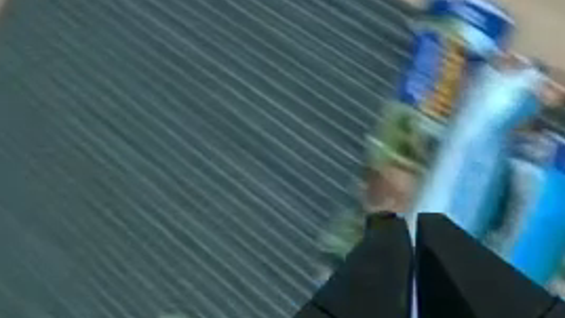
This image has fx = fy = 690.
Is the spot at x=239, y=272 nearer the camera than the spot at x=399, y=196 is?
A. No
B. Yes
A. No
How much distance separates the camera from the spot at x=359, y=62?
A. 18.7 centimeters
B. 29.9 centimeters
C. 11.7 centimeters
D. 7.3 centimeters
B. 29.9 centimeters
Need depth of the spot at x=281, y=17 from the camera.
A. 32.0 centimeters
B. 48.1 centimeters
C. 72.2 centimeters
D. 21.3 centimeters
A. 32.0 centimeters
How far is the spot at x=410, y=161 from where the picture was taken?
A. 15.5 centimeters
B. 9.1 centimeters
C. 26.3 centimeters
D. 5.3 centimeters
C. 26.3 centimeters
